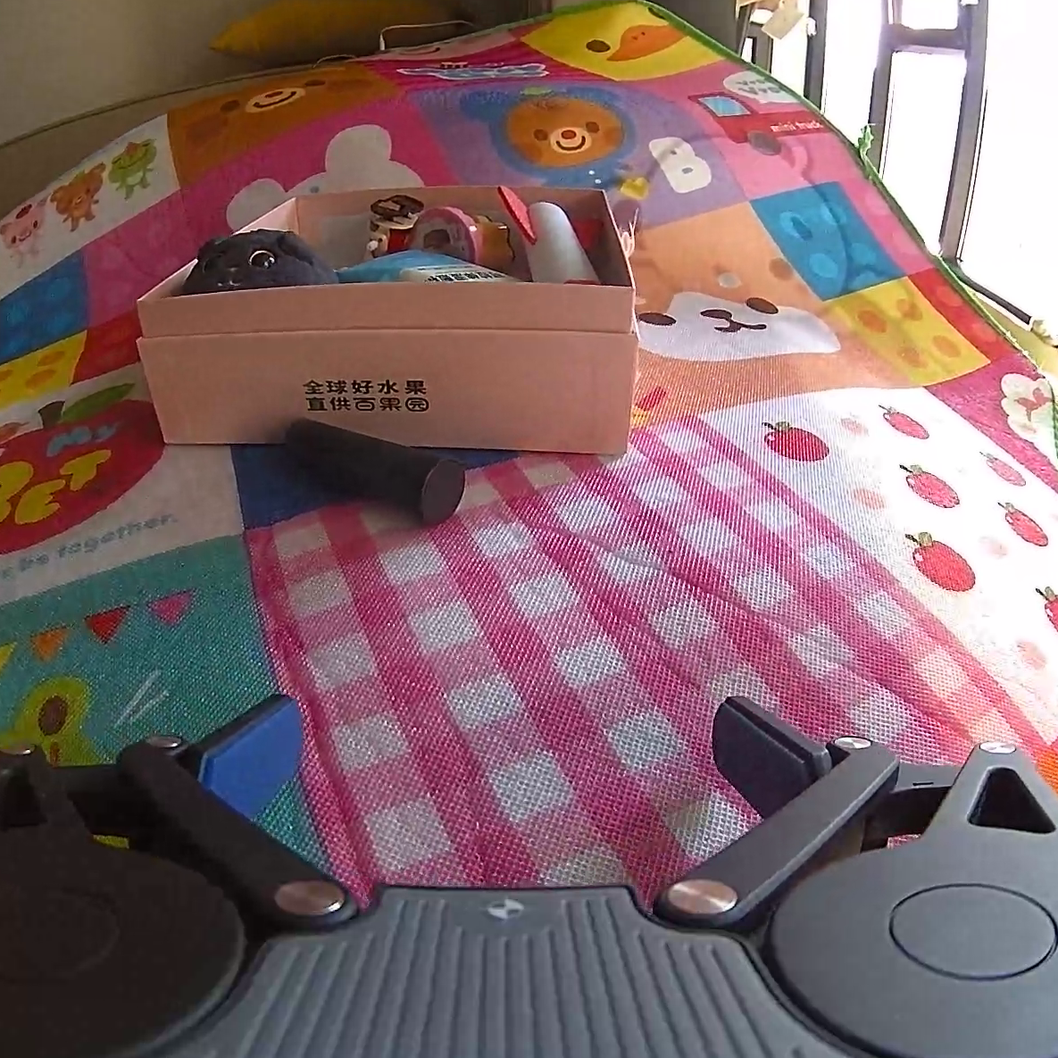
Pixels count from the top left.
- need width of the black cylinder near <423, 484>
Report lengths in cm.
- 2.1 centimetres
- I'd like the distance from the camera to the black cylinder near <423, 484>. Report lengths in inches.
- 8.2 inches
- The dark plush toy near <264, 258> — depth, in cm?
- 23.2 centimetres
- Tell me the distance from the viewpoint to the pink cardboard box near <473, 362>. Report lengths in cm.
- 23.3 centimetres
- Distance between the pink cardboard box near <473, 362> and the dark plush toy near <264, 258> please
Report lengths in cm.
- 9.5 centimetres
